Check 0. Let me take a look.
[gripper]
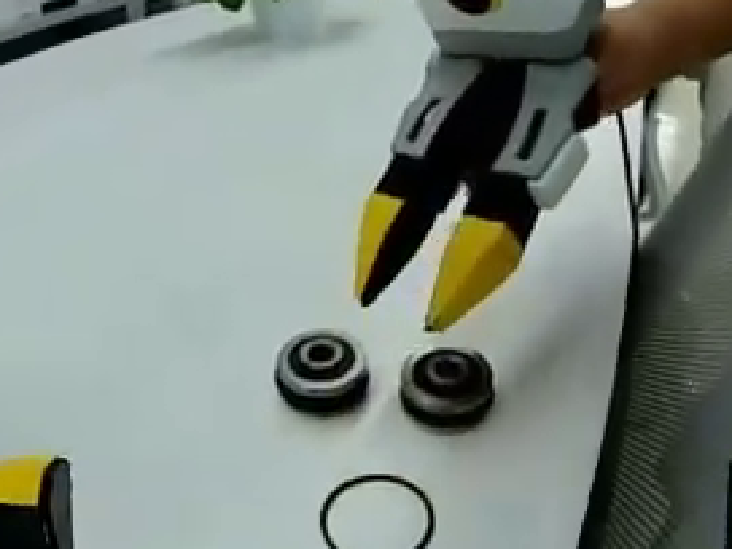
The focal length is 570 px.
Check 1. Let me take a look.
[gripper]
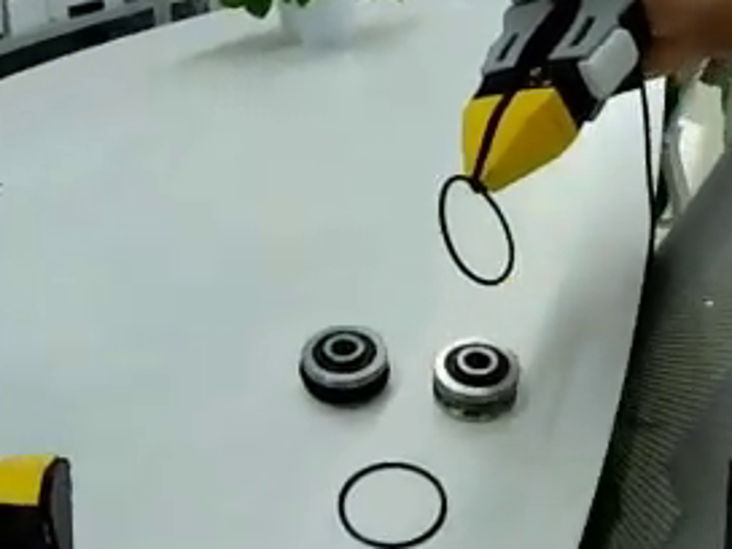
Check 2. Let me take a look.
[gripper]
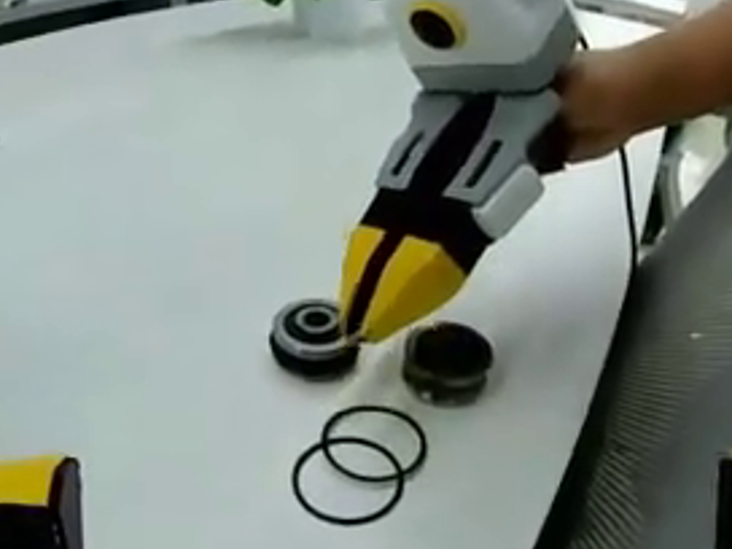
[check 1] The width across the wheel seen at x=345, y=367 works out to 1.7 inches.
